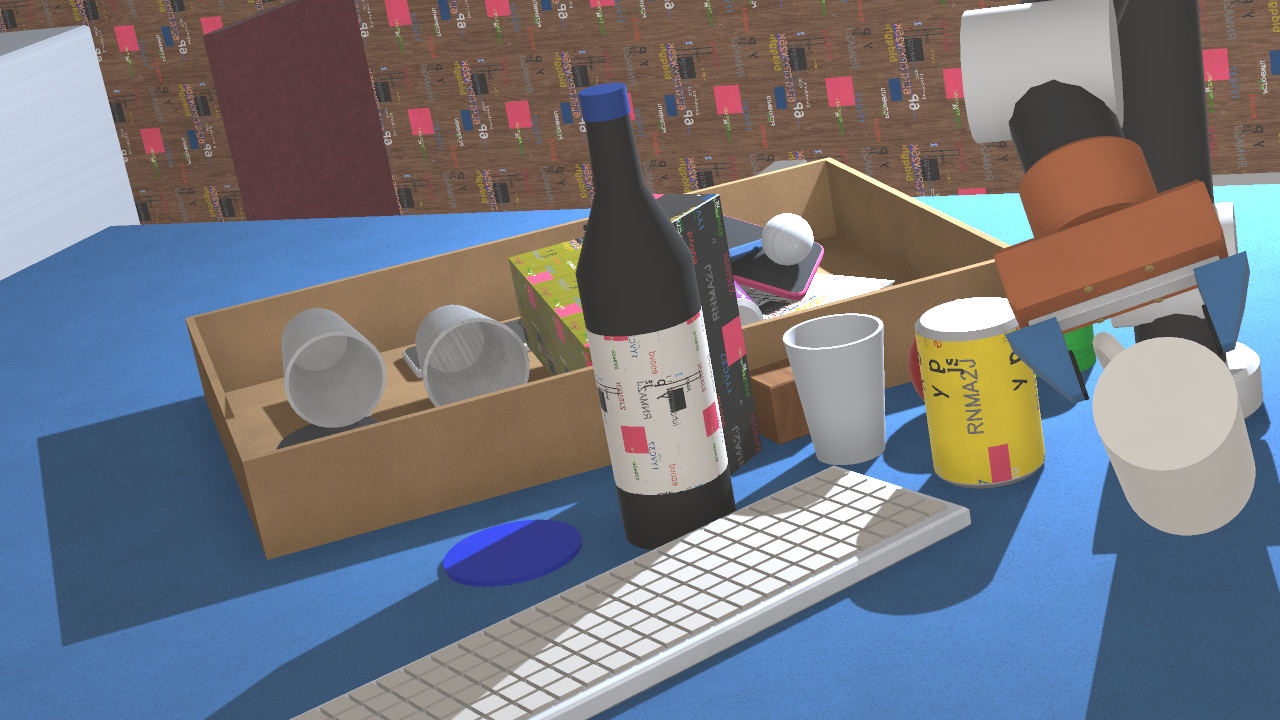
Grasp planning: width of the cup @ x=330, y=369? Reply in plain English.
I'd estimate 0.3 ft.
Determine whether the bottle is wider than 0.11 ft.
yes
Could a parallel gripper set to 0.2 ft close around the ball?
yes
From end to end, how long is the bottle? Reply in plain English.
Estimated 1.0 ft.
